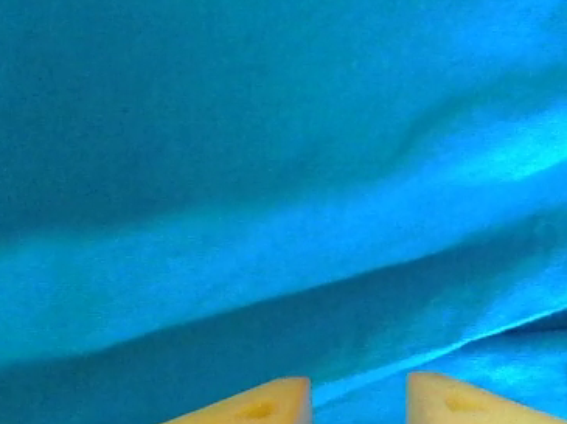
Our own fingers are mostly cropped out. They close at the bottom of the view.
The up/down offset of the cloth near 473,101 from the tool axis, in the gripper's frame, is 0.026m up.
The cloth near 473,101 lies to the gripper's right.
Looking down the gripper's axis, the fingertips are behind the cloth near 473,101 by 0.071m.
